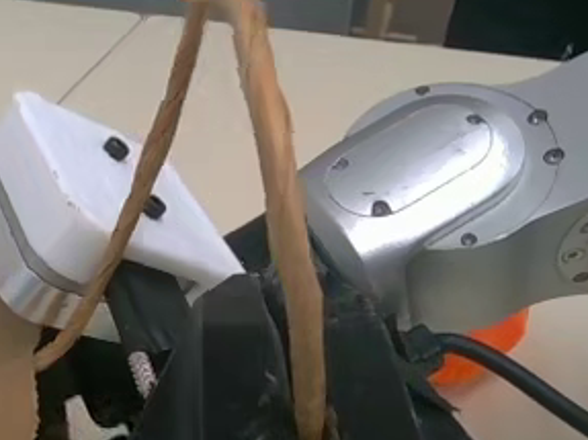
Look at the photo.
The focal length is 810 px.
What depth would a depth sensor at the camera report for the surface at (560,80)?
~21.8 cm

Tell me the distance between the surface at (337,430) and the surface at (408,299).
~14.8 cm

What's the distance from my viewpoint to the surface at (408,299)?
~21.0 cm

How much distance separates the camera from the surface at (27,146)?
~14.3 cm

